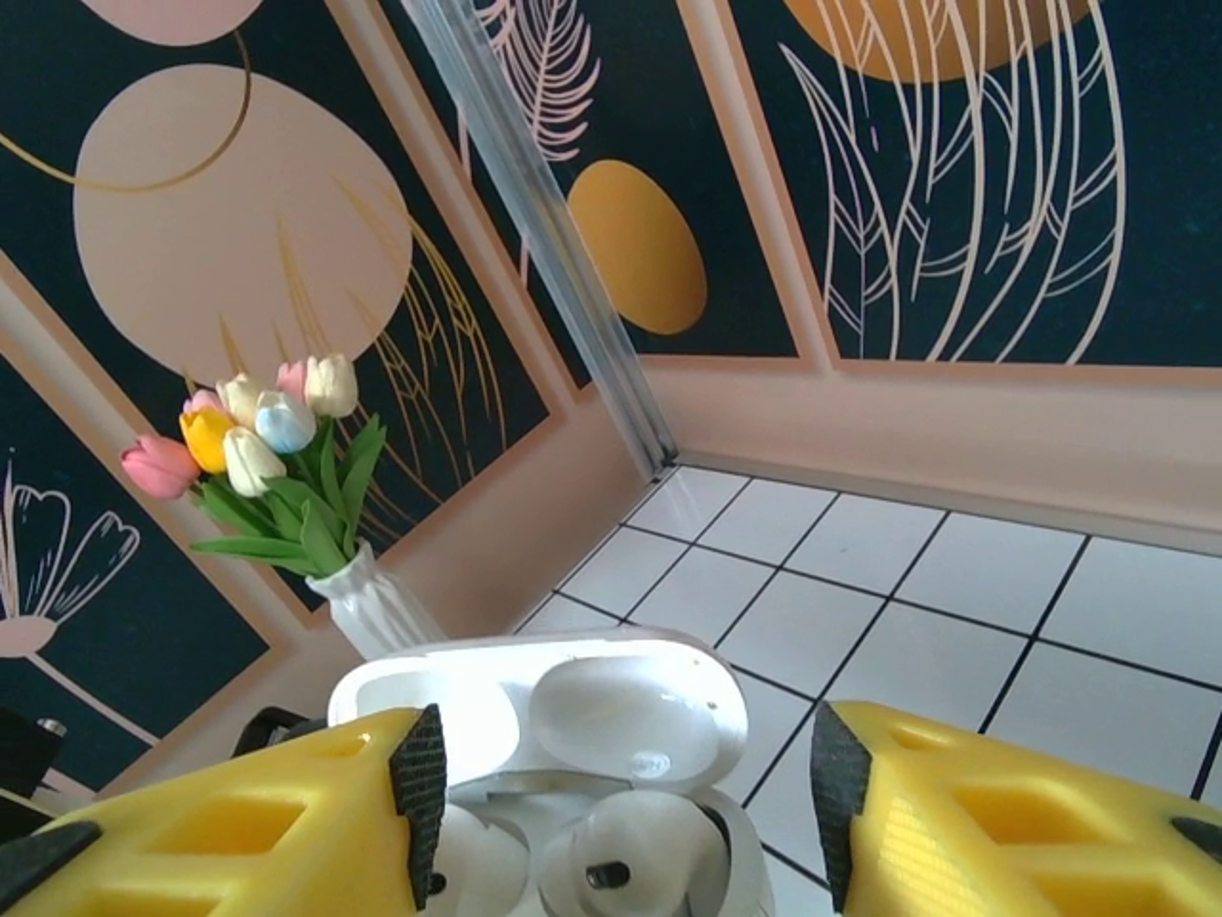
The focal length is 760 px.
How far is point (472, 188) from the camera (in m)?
0.717
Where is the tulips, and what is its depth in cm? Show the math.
Location: (268, 430)
Opposite edges: (221, 383), (317, 576)
Size in the image = √((317 − 221)² + (576 − 383)²) = 216 px
Physical size ≈ 14.7 cm
Depth = focal length × physical size / size in the image = 760 × 14.7 / 216 = 51.7 cm
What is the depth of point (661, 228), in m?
0.675
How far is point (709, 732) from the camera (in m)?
0.100
